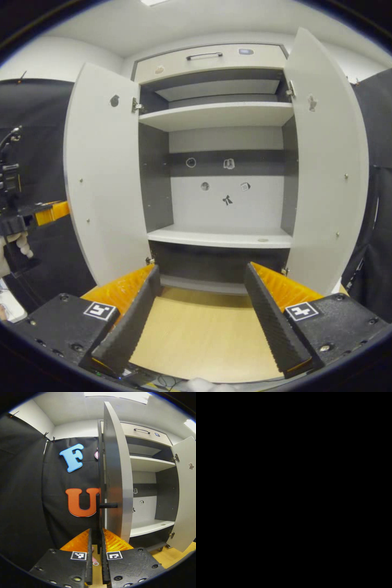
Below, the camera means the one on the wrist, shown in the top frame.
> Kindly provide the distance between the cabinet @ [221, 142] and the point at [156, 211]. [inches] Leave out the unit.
13.1
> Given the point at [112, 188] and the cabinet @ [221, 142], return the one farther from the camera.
cabinet @ [221, 142]
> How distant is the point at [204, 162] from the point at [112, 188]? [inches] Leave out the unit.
13.8
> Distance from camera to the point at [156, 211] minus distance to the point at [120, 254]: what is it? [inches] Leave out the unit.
7.4
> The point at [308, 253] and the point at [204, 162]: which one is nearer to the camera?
point at [308, 253]
